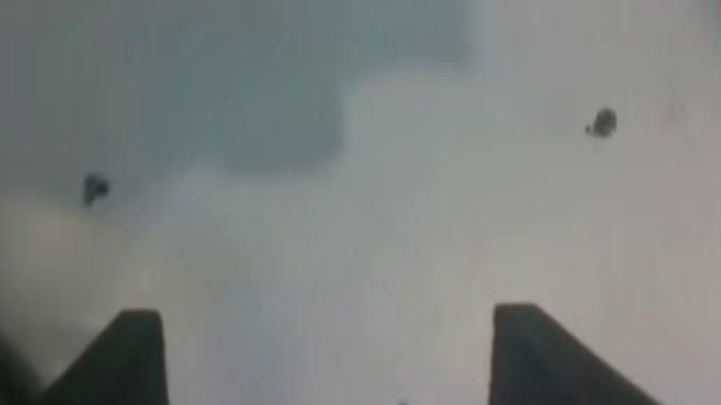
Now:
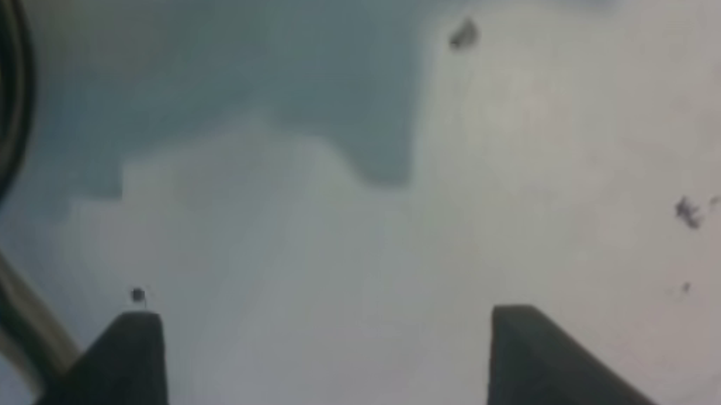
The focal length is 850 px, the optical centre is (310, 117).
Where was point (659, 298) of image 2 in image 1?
out of view
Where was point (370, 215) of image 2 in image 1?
out of view
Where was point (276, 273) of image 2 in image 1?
out of view
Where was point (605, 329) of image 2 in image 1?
out of view
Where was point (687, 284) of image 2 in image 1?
out of view
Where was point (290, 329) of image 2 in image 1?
out of view
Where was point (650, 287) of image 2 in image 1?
out of view
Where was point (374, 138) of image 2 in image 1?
out of view
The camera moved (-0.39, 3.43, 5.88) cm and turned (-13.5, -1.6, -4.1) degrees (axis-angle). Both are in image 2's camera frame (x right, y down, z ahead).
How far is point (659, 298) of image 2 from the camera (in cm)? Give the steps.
Match in image 1: out of view, so can't triangulate
Depth ≈ 18.2 cm
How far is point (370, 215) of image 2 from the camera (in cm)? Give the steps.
Match in image 1: out of view, so can't triangulate
Depth ≈ 17.7 cm
